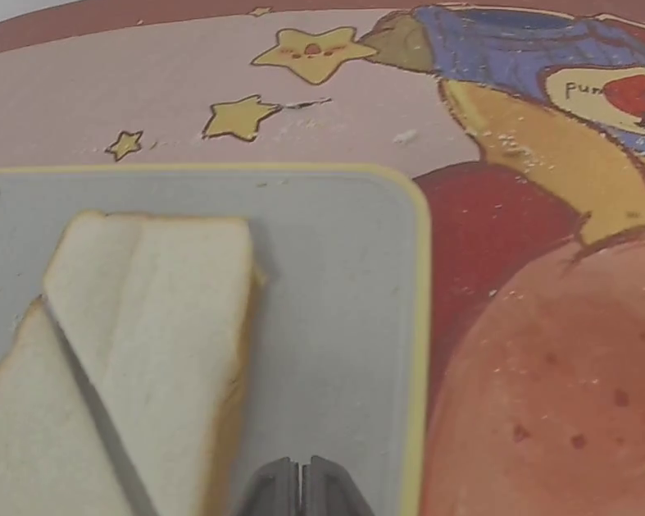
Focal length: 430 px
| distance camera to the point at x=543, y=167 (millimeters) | 153 |
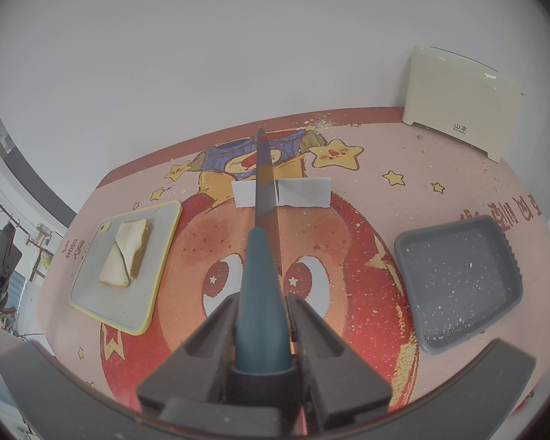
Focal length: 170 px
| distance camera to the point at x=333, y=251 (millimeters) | 159 |
